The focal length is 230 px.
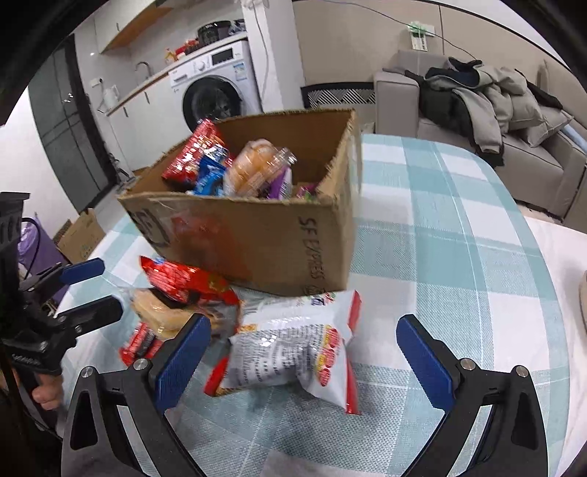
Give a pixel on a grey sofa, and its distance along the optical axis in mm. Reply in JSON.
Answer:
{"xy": [445, 135], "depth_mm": 896}

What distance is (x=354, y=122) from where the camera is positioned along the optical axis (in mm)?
190

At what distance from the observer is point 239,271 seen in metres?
0.191

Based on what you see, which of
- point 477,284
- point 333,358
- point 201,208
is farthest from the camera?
point 477,284

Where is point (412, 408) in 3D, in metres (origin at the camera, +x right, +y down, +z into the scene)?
(0.081, 0.115, 0.124)

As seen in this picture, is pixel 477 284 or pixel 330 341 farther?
pixel 477 284

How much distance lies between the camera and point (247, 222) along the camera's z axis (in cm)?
13.5

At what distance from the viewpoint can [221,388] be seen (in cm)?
11.5

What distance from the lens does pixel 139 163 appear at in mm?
2149

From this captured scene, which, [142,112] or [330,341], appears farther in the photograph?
[142,112]

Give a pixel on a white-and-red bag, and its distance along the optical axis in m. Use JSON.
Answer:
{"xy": [293, 348], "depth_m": 0.120}

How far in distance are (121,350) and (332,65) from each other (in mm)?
2388

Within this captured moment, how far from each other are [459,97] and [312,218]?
1271 mm

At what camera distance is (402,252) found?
22.4 cm

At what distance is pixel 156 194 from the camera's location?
0.477 ft

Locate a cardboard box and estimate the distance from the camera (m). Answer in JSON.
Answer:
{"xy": [256, 241], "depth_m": 0.148}

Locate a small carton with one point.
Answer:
[80, 235]

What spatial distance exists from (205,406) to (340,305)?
0.141m

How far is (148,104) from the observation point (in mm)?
1496

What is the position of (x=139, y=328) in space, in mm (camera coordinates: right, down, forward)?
(-156, 71, 164)

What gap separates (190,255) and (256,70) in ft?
5.176
